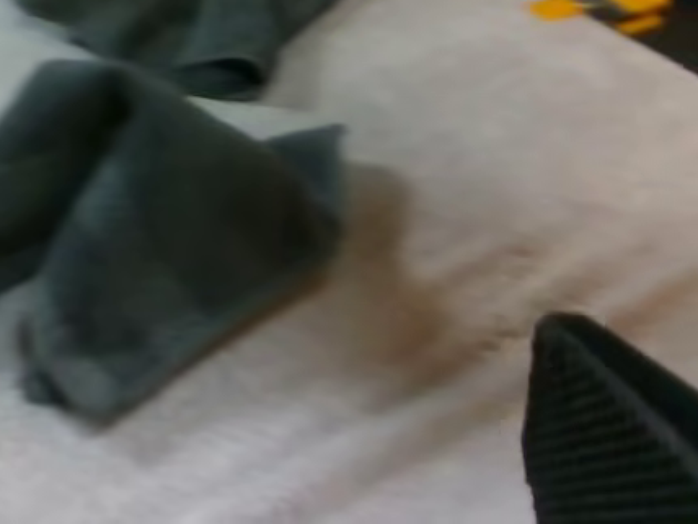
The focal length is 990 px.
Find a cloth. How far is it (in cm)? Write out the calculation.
Location: (157, 229)
Edges: (69, 407), (167, 87)
Apparent size = sqrt((167 - 69)^2 + (407 - 87)^2) = 335 px
Real size ≈ 15.6 cm
Distance = focal length * real size / apparent size = 990 * 15.6 / 335 = 46.1 cm
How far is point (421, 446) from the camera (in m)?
0.449
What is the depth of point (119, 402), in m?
0.457
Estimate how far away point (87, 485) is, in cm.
42.2
